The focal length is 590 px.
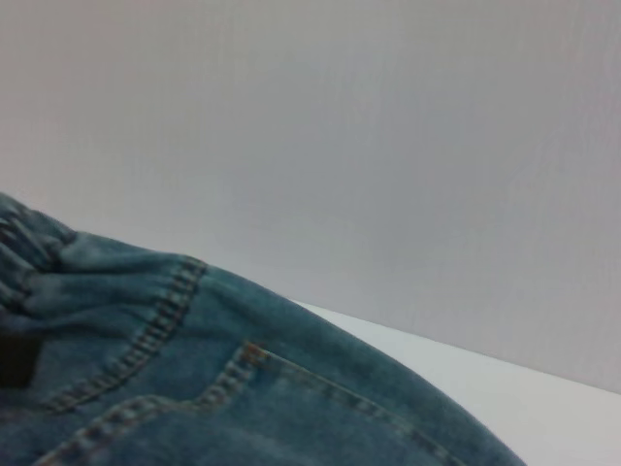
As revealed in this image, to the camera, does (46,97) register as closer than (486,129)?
No

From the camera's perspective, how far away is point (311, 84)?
35.9 centimetres

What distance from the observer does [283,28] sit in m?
0.35

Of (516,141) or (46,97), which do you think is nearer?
(516,141)

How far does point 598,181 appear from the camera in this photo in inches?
12.20

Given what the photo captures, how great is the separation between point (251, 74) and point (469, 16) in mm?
136

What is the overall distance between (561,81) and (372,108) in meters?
0.10

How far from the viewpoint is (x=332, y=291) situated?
0.40m

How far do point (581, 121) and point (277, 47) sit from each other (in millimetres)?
178

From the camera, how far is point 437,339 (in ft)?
1.22

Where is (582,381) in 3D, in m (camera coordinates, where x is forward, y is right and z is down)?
(0.340, 0.153, 0.084)

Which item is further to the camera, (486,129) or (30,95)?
(30,95)

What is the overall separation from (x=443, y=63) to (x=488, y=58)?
2.4 cm

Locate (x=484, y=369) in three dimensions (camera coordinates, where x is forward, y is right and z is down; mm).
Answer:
(334, 95, 76)

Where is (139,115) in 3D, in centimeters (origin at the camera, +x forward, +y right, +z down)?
(41.7, -12.5, -8.5)

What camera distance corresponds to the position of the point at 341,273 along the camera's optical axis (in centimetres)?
39.0

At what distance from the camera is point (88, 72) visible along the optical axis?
1.380 feet

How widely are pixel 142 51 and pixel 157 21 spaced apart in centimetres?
2.4

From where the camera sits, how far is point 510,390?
317 mm

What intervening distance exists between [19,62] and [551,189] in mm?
381

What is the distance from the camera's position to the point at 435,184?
0.35 metres
